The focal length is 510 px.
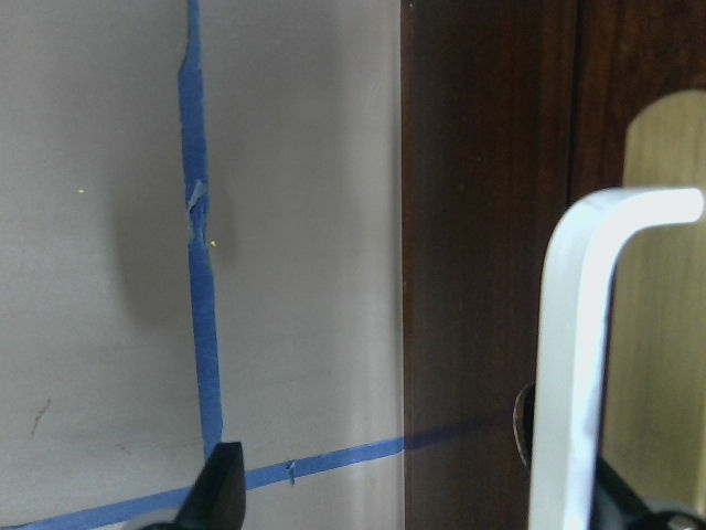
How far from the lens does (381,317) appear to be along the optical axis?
271mm

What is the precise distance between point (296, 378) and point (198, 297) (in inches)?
2.54

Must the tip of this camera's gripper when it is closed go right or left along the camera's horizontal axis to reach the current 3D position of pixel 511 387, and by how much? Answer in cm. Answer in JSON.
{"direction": "right", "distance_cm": 4.7}

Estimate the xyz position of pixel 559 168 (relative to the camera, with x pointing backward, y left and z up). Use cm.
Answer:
(-16.2, -6.4, 3.1)

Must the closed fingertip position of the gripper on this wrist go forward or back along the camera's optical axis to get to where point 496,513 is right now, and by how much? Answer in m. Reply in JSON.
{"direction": "forward", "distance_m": 0.054}

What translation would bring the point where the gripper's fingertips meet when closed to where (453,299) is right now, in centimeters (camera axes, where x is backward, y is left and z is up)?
(-6.8, -3.1, 4.3)

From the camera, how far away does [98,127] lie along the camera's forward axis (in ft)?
0.681

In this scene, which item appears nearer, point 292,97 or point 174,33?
point 174,33

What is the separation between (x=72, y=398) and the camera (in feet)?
0.727

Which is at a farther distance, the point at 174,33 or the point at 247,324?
the point at 247,324

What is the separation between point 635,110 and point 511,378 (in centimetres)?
10.5

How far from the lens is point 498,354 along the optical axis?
202 mm

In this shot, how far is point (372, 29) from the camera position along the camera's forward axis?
0.243 meters

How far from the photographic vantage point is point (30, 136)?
0.199 m

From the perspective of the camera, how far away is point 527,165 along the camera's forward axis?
0.176 m

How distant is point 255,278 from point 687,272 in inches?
6.99

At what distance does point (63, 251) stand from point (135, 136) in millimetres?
56

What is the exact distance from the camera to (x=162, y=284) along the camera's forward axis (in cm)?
22.7

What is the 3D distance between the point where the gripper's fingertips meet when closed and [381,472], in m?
0.140

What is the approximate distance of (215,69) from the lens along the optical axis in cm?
22.0

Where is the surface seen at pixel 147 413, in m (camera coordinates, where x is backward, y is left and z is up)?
(-0.235, 0.096, -0.067)

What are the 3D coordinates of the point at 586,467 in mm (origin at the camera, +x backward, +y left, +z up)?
(-122, -55, -48)

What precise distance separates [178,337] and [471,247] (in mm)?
137

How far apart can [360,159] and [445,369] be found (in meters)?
0.109

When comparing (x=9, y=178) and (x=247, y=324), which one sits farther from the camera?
(x=247, y=324)
